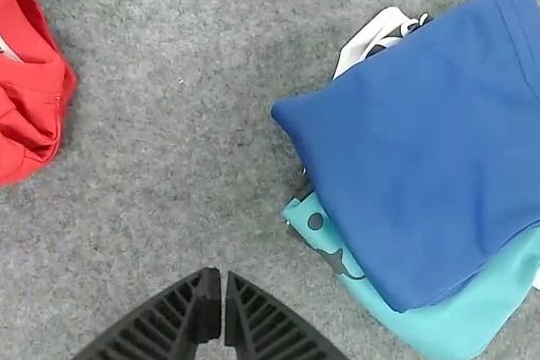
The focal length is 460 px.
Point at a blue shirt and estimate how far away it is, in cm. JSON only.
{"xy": [438, 143], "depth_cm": 26.8}
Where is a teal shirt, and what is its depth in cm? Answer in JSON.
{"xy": [449, 321], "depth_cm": 26.4}
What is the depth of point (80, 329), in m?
0.272
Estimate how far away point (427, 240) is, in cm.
25.6
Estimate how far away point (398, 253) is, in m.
0.254
